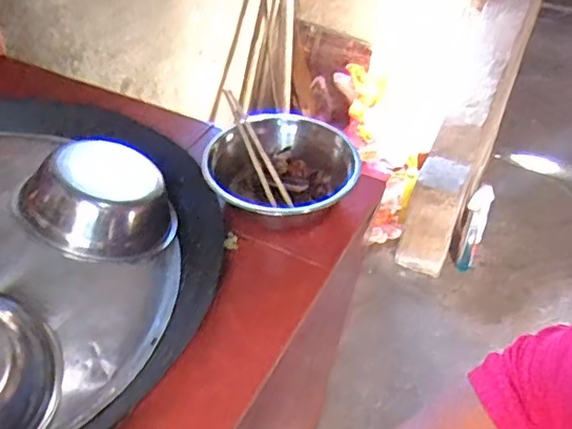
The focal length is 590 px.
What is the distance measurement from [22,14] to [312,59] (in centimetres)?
130.1

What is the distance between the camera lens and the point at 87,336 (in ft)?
2.175

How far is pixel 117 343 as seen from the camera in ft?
2.224

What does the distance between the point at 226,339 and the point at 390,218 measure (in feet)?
4.508

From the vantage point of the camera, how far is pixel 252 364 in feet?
2.298

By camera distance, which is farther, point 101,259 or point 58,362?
point 101,259

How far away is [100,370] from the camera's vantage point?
0.654 metres

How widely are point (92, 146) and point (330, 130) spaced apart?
33.3cm

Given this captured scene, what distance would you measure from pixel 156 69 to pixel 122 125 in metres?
0.738

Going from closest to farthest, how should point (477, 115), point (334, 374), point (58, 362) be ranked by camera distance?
point (58, 362) → point (334, 374) → point (477, 115)

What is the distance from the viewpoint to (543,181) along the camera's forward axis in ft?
7.137

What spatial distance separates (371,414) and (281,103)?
3.973ft

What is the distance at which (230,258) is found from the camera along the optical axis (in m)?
0.765

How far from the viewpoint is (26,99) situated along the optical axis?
1.045m

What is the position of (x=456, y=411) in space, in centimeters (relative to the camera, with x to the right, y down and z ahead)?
(11.1, 12.8, 38.3)

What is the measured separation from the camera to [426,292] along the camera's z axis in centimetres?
179.7

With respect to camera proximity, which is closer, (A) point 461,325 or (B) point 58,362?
(B) point 58,362

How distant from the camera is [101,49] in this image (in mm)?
1405

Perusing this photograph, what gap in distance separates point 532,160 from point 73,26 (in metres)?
1.751

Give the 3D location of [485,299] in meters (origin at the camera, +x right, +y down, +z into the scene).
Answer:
(0.615, 0.261, 1.824)

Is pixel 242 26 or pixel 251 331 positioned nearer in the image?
pixel 251 331

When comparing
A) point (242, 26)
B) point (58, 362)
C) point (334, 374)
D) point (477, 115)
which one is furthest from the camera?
point (242, 26)

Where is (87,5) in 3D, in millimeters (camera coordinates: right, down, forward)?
(-442, -465, 1316)
